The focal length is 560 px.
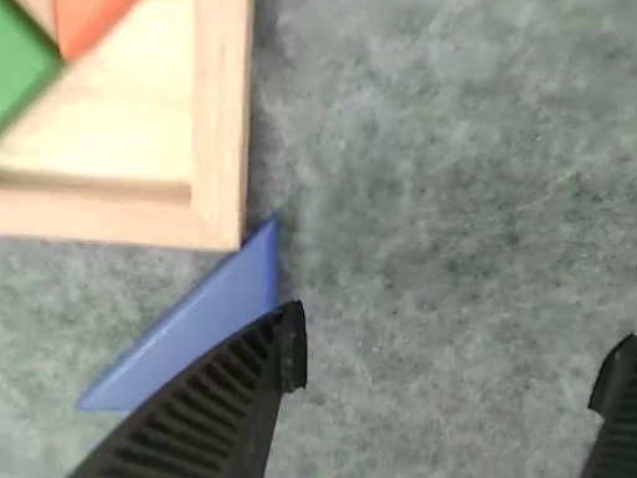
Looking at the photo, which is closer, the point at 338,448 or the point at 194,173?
the point at 194,173

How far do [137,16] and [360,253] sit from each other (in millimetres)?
72

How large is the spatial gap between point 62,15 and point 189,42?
2.5cm

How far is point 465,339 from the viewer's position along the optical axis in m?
0.144

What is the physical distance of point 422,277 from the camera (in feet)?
0.454

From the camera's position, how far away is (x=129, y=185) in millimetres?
131

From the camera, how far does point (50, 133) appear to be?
12.8 cm

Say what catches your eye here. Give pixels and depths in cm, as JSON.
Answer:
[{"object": "dark blue triangle", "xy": [195, 320], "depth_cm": 13.8}]

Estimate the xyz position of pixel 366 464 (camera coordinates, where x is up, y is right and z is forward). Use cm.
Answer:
(-6.2, 1.3, 15.8)

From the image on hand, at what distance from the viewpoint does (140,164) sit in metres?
0.130

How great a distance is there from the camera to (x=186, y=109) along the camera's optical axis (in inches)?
4.94

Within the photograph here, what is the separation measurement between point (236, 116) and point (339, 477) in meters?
0.103

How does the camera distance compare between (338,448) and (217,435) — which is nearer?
(217,435)

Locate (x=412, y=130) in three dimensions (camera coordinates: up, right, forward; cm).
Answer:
(2.4, 2.1, 12.6)

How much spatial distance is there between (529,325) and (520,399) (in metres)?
0.022

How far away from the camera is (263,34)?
120 millimetres

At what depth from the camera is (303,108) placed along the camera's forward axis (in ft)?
0.412

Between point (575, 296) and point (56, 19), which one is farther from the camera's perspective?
point (575, 296)
